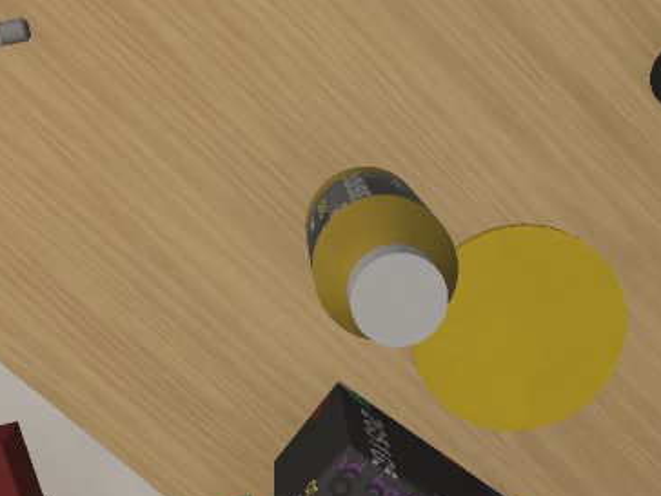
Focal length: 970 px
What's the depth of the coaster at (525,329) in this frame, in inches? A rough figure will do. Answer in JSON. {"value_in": 17}
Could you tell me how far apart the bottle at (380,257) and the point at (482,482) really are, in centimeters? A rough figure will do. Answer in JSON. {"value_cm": 18}
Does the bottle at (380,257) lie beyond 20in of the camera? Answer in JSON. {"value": false}
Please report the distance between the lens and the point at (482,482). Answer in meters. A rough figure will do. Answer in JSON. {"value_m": 0.44}
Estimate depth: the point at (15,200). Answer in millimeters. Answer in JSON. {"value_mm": 398}
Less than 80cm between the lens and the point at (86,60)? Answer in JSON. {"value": true}
